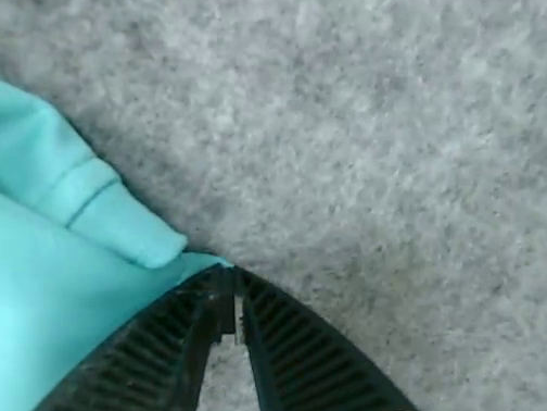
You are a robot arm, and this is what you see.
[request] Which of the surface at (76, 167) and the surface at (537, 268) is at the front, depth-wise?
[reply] the surface at (76, 167)
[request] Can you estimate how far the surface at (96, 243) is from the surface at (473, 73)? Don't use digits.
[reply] nine centimetres
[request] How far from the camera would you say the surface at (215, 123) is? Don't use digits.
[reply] eleven centimetres
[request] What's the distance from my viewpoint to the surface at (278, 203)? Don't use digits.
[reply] eleven centimetres
